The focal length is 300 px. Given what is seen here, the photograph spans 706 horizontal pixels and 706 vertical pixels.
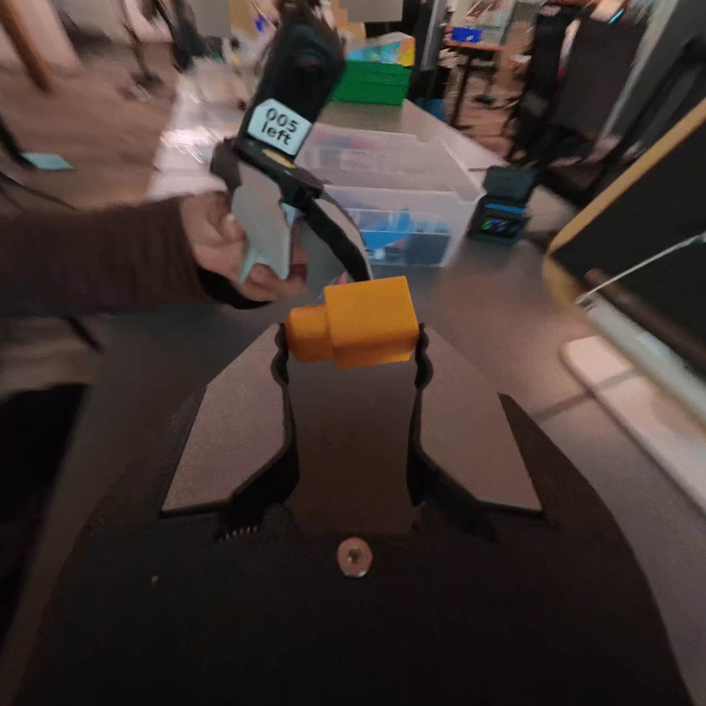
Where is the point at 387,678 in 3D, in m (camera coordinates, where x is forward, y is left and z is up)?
(0.038, -0.004, -0.042)

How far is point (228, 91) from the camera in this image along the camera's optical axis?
94.6 cm

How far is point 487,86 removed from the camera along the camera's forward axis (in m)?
4.651

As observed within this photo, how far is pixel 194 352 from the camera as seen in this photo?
0.286m

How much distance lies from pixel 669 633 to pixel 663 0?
4.101m

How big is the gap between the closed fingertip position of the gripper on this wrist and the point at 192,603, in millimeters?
122

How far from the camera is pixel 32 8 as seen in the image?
134.59 inches

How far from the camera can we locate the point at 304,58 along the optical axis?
0.191 metres

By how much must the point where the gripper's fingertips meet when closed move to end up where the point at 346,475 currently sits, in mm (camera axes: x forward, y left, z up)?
(70, 4, -106)

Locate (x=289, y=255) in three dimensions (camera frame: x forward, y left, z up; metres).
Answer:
(0.147, 0.031, 0.049)

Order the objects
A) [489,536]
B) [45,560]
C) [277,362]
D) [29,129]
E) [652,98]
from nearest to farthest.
[489,536] < [277,362] < [45,560] < [652,98] < [29,129]

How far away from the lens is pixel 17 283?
0.895 ft

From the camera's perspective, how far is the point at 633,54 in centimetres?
139.4

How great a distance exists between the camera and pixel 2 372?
1.089 meters

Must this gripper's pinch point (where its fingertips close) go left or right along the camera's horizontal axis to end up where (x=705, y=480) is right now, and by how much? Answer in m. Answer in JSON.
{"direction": "right", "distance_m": 0.280}

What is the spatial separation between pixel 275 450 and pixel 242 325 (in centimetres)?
26.7

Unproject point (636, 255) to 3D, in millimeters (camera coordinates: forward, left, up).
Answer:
(224, -214, 74)

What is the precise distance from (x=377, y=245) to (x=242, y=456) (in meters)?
0.351

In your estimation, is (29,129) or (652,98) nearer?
(652,98)

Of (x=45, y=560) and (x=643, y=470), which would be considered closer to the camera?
(x=45, y=560)

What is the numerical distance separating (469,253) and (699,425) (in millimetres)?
324

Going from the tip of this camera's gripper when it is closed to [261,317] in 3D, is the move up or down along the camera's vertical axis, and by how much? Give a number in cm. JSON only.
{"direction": "up", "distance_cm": 2.5}

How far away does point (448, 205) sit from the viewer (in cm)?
33.5

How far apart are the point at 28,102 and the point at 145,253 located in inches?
190.28

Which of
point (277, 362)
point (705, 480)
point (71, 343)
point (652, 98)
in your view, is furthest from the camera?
point (71, 343)

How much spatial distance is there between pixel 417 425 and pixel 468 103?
245.28 inches

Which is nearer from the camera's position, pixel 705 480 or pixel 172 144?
pixel 705 480
